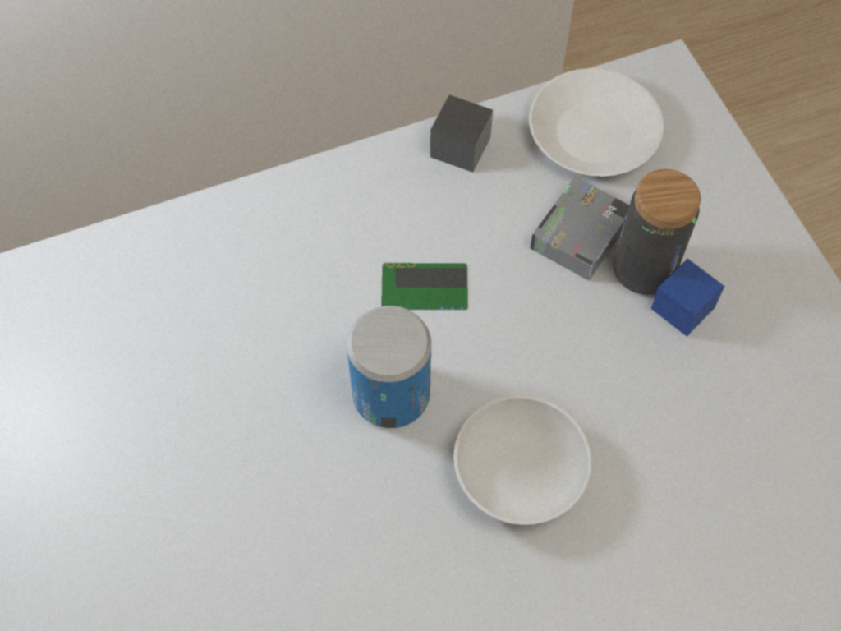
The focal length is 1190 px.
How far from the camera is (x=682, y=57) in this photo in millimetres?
1327

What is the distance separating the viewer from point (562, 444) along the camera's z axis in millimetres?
1091

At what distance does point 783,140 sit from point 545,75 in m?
0.722

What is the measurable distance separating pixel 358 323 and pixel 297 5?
0.555 m

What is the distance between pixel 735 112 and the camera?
7.525 ft

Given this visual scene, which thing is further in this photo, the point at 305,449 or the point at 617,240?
the point at 617,240

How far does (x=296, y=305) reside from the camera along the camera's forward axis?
1.174 meters

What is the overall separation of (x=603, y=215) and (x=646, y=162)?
0.350 feet

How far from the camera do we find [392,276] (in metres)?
1.189

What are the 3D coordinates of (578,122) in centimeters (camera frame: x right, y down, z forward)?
(17.0, -20.7, 127.8)

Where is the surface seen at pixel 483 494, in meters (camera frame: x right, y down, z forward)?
(0.057, 0.161, 1.070)

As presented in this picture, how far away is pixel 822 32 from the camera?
2392 millimetres

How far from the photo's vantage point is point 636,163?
122.9 cm

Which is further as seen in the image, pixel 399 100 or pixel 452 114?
pixel 399 100

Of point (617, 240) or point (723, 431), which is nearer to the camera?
point (723, 431)

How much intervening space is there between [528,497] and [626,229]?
26.7cm

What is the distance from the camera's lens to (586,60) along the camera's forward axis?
2.355m
